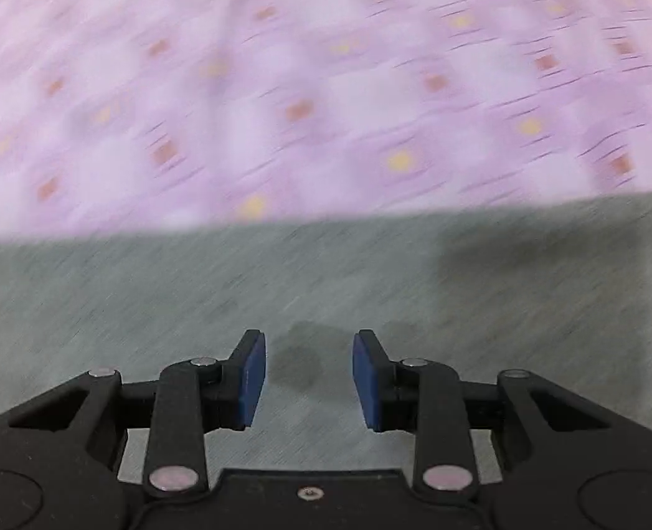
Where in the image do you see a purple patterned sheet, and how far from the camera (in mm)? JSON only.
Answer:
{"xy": [308, 45], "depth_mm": 243}

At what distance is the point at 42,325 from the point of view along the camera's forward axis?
0.203 m

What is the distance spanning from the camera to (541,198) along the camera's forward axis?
208 millimetres

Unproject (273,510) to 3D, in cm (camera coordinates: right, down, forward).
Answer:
(-0.7, 3.4, 5.7)

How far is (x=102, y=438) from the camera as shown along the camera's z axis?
0.243 feet

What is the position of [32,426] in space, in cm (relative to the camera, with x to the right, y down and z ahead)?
(-5.5, 3.2, 7.1)

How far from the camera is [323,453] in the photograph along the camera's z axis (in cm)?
18.4

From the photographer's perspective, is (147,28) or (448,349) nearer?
(448,349)

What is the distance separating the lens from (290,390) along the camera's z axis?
0.191 meters

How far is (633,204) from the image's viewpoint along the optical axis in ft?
0.650

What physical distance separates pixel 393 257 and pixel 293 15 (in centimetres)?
16.2

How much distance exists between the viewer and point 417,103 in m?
0.230

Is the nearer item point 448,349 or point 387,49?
point 448,349

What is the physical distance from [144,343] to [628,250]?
235mm

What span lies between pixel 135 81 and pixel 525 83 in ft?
0.748

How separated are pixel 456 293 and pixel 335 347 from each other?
0.058m

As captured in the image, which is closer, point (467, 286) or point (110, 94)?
point (467, 286)

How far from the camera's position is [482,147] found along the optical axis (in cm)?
22.1
